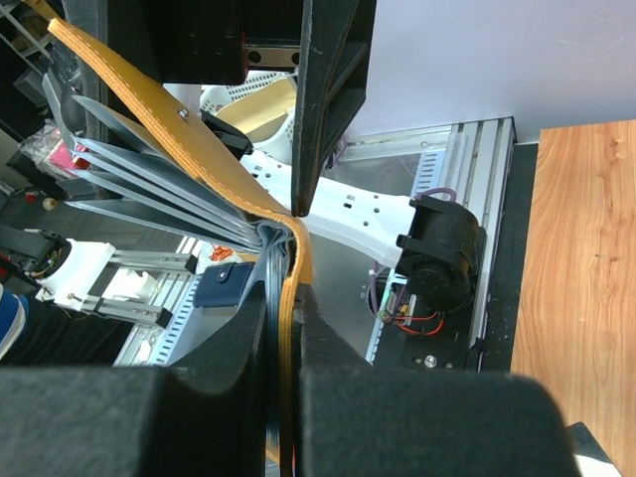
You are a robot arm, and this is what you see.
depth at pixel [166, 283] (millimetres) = 795
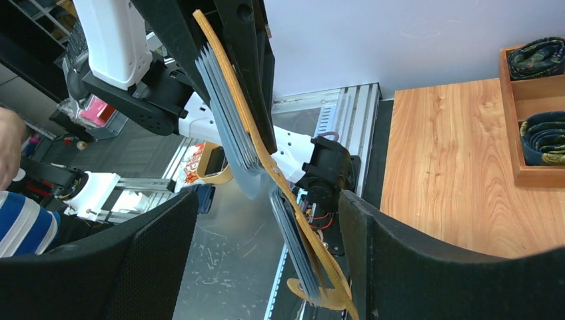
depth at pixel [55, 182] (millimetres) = 809
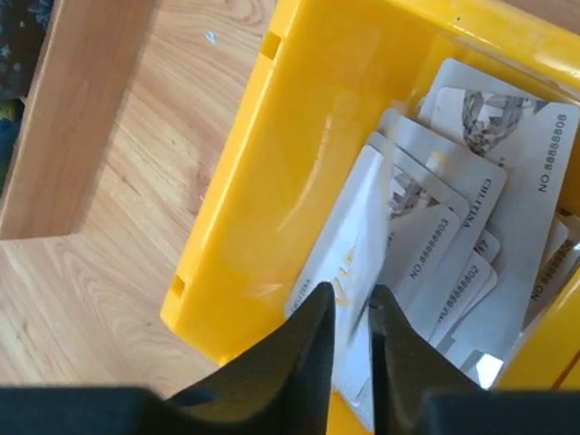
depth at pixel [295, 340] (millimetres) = 101
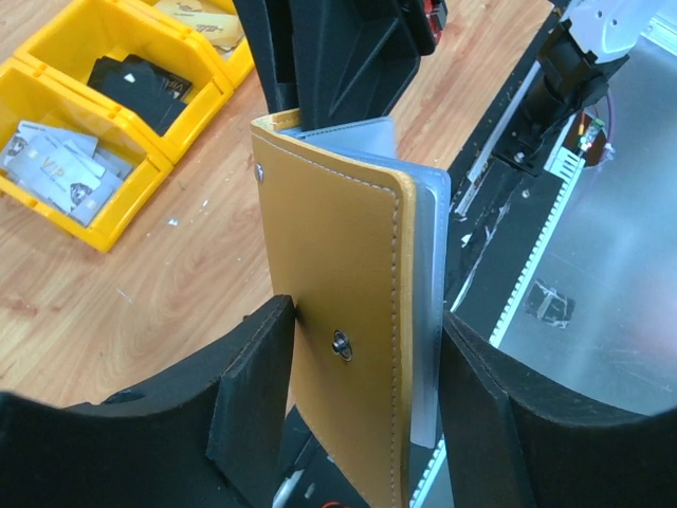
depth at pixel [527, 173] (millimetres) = 588
